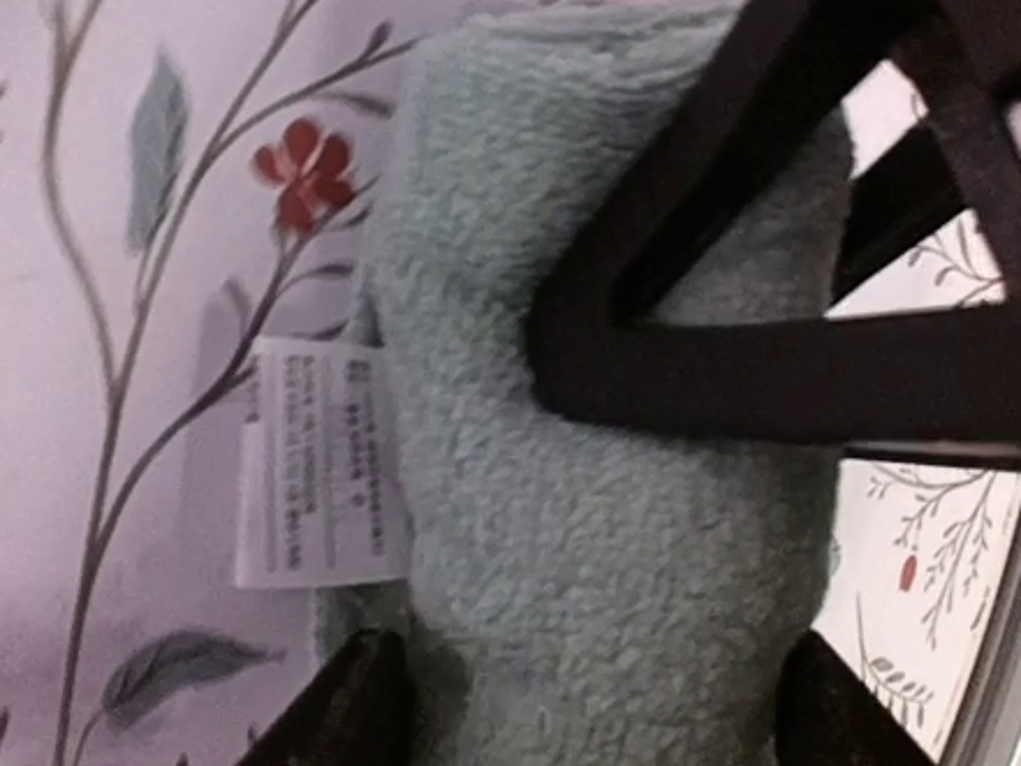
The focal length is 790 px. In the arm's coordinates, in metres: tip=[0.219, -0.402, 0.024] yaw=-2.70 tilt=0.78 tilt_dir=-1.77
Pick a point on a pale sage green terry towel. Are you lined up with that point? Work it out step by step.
Pale sage green terry towel: at (619, 586)
Where the gripper would land, going straight down: (585, 668)
Gap right in the picture: about -0.006 m (measured parallel to the ground, though from here the point appears right of the landing spot)
Gap up in the picture: about 0.016 m
Picture right, in the arm's axes = (cos(yaw), sin(yaw)) = (cos(-2.70), sin(-2.70)) = (-0.904, -0.427)
Picture up, in the arm's axes = (-sin(yaw), cos(yaw)) = (0.427, -0.904)
Move = gap right * picture right + gap up * picture up = -0.006 * (-0.904, -0.427) + 0.016 * (0.427, -0.904) = (0.012, -0.012) m
Goal = tip + move = (0.219, -0.402) + (0.012, -0.012) = (0.231, -0.414) m
Length of the move = sqrt(0.012^2 + (-0.012)^2) = 0.017 m
Lined up (within 0.02 m)? 0.017 < 0.02, so yes
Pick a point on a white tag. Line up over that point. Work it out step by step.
White tag: at (325, 521)
Where the gripper would land, going straight down: (585, 668)
Gap right in the picture: about -0.029 m
Gap up in the picture: about 0.018 m
Picture right, in the arm's axes = (cos(yaw), sin(yaw)) = (cos(-2.70), sin(-2.70)) = (-0.904, -0.427)
Picture up, in the arm's axes = (-sin(yaw), cos(yaw)) = (0.427, -0.904)
Move = gap right * picture right + gap up * picture up = -0.029 * (-0.904, -0.427) + 0.018 * (0.427, -0.904) = (0.034, -0.004) m
Goal = tip + move = (0.219, -0.402) + (0.034, -0.004) = (0.253, -0.406) m
Length of the move = sqrt(0.034^2 + (-0.004)^2) = 0.034 m
Lined up before moving (within 0.02 m)? 0.034 >= 0.02, so no
